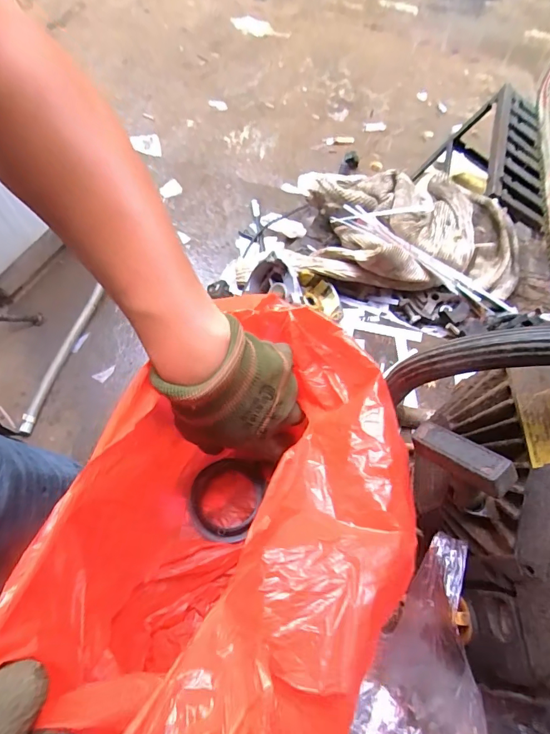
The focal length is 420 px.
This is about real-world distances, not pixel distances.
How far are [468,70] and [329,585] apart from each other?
2.781 m

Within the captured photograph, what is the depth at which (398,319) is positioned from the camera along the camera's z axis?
1.678 feet

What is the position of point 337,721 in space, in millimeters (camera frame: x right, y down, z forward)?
(31, 173, 204)

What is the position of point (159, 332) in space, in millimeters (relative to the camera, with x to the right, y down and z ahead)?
(-74, -22, 272)

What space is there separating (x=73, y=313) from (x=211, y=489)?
1300 millimetres

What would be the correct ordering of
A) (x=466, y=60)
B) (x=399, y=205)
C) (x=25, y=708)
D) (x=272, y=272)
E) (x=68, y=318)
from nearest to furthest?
1. (x=25, y=708)
2. (x=272, y=272)
3. (x=399, y=205)
4. (x=68, y=318)
5. (x=466, y=60)

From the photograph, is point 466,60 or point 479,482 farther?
point 466,60

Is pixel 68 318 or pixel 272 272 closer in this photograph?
pixel 272 272

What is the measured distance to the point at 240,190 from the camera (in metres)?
1.809

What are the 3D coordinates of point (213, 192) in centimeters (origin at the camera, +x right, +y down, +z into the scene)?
(-25.4, -71.7, 176.9)

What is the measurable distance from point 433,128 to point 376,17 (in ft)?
2.207

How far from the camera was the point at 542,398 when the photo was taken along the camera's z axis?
28.7cm

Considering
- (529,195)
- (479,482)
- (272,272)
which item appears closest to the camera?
(479,482)

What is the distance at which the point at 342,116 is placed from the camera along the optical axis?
221.5 cm

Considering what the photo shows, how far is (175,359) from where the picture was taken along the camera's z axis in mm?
276

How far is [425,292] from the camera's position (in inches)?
20.17

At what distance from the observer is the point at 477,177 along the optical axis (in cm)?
117.6

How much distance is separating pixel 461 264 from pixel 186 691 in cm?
48.9

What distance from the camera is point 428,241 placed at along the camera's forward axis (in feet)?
1.665

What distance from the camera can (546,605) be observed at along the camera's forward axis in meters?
0.251

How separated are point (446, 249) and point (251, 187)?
150.2 centimetres

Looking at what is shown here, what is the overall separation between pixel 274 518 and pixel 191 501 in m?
0.182

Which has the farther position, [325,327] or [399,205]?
[399,205]
